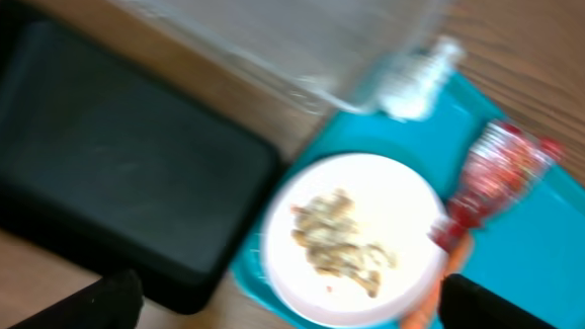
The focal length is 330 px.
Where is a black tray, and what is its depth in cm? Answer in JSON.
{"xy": [113, 173], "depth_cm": 31.6}
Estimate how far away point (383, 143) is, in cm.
33.2
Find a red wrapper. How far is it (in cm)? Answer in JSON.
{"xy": [509, 160], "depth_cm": 32.3}
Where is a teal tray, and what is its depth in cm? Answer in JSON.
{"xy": [540, 261], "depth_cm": 37.2}
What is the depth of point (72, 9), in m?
0.29
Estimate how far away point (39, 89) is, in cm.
29.7
